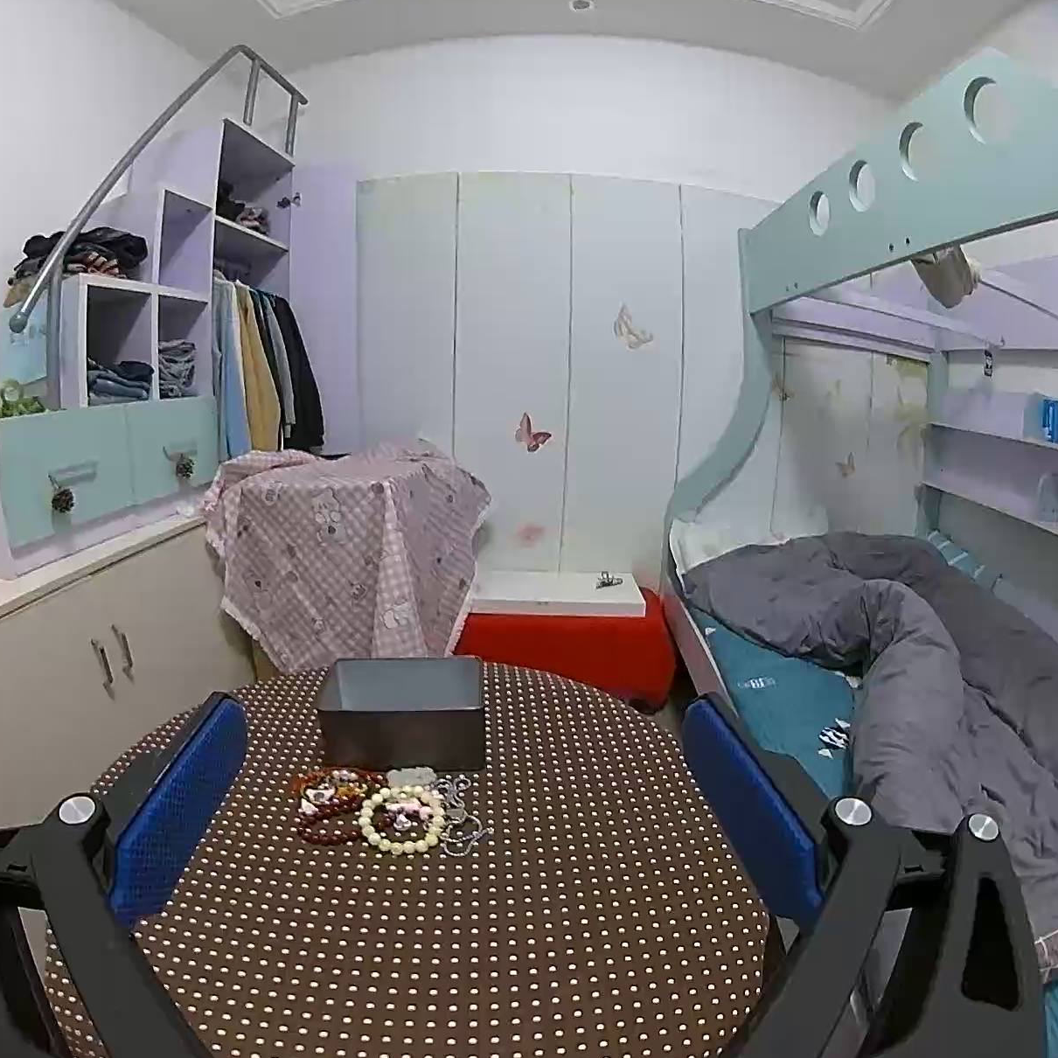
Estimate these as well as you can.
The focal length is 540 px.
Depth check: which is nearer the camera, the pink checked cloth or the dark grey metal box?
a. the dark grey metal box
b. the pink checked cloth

a. the dark grey metal box

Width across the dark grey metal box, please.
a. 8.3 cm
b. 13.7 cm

b. 13.7 cm

